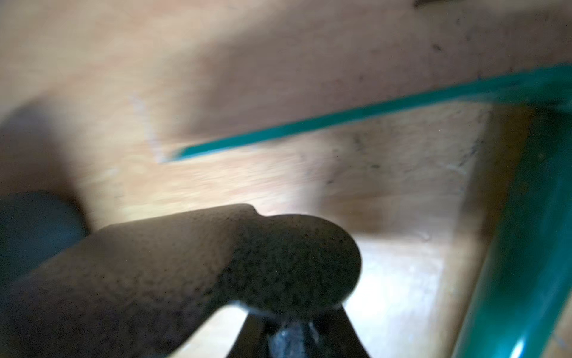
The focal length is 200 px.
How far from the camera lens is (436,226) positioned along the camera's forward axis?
96 millimetres

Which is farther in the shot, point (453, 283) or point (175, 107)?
point (175, 107)

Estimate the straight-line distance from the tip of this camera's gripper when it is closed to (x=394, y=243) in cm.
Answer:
5.8

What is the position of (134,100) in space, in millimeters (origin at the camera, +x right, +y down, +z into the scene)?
(-117, -54, 150)

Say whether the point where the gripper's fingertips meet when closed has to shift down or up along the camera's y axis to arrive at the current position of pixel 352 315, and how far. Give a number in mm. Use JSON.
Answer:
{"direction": "down", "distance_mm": 26}

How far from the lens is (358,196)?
4.18 inches

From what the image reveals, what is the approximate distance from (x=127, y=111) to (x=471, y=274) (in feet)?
0.779

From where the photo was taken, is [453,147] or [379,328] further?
[379,328]

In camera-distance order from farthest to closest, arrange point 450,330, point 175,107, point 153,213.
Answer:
point 153,213 → point 175,107 → point 450,330

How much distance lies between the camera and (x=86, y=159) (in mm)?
185

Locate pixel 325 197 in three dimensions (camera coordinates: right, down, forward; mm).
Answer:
(20, 11, 112)

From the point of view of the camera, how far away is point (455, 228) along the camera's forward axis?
93 mm

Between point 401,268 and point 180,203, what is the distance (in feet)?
0.500

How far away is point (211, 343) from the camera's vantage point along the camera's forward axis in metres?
0.170

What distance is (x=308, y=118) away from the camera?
4.24 inches

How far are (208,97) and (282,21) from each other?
0.060 metres

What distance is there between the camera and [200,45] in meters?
0.122

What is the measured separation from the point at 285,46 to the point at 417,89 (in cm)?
6.7

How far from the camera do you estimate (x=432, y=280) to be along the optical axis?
0.332 feet

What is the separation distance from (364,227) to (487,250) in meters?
0.053

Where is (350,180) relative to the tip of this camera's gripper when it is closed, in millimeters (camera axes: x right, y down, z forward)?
(32, -49, 11)

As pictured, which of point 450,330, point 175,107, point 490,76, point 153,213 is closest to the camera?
point 490,76

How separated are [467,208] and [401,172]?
31 millimetres

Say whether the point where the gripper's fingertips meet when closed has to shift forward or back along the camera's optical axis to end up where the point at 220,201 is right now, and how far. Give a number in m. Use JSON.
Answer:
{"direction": "forward", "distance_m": 0.044}

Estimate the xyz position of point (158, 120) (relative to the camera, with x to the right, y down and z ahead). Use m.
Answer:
(-0.095, -0.038, 0.145)

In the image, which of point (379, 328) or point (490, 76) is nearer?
point (490, 76)

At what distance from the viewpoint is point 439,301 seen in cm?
10.2
